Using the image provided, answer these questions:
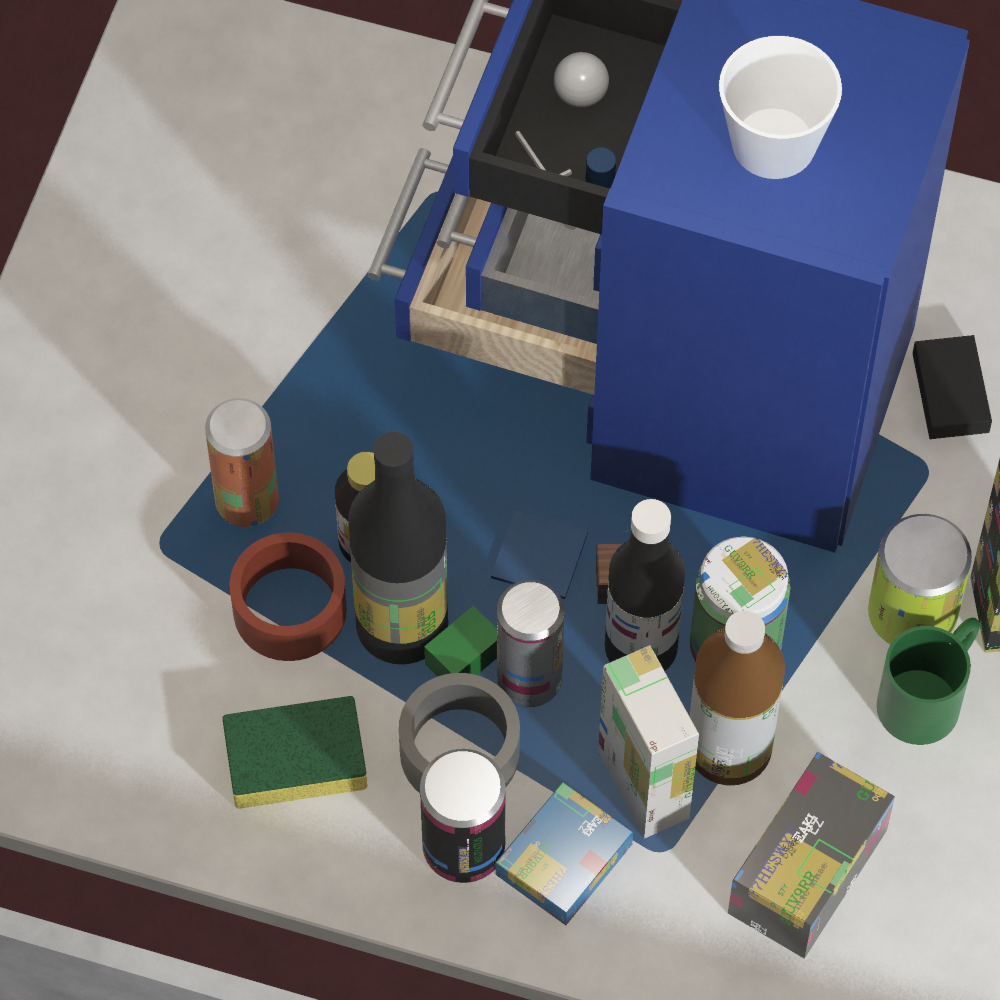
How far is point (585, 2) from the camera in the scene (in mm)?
2989

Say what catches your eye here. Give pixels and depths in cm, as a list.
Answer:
- can [919,576]: 306.4 cm
- bottle [398,557]: 298.0 cm

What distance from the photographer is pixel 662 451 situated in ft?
10.310

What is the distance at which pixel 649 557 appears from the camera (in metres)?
2.980

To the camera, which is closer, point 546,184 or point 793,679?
point 546,184

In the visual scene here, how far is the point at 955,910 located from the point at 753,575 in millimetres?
310

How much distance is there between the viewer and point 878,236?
2.831 meters

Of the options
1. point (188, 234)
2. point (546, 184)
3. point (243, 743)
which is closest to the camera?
point (546, 184)

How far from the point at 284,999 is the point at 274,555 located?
19.50 inches

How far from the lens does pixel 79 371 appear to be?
3.276m

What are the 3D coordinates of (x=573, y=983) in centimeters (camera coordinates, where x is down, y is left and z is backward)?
(37.9, -5.8, -302.2)

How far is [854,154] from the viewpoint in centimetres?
286.4

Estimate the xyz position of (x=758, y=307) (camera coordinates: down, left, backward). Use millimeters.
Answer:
(-145, -194, -2895)

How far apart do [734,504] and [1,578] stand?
608mm

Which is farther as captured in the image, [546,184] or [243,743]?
[243,743]

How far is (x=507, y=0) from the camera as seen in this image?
14.882ft

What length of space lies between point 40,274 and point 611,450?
532mm

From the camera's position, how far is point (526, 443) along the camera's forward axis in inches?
127.69
